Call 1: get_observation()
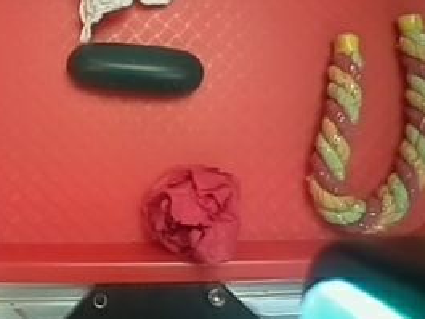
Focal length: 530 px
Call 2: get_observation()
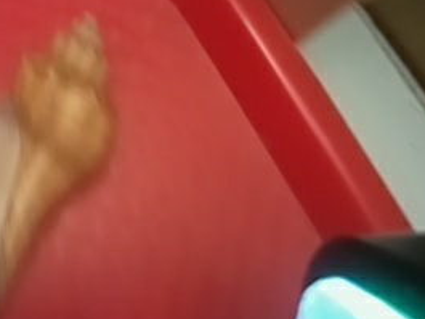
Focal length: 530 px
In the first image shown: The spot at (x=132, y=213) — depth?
Roughly 0.283 meters
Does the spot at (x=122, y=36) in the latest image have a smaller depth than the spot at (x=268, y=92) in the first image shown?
Yep
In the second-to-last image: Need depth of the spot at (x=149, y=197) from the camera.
Roughly 0.270 meters
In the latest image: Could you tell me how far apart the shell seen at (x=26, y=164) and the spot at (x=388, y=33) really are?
Roughly 0.124 meters
